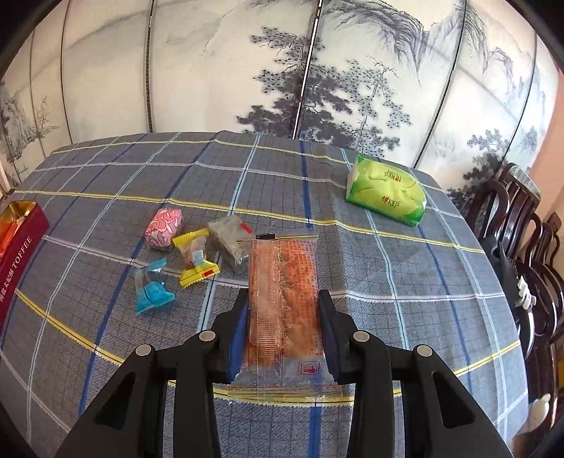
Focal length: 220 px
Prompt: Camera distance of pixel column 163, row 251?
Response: 22.3 cm or so.

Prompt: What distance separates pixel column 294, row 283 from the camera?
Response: About 11.6 cm.

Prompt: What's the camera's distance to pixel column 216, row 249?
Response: 22.8 cm, roughly.

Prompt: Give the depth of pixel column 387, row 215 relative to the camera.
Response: 32.4 cm from the camera.

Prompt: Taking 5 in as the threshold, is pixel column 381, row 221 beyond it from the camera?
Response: Yes

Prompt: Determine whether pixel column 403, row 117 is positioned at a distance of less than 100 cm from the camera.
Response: Yes

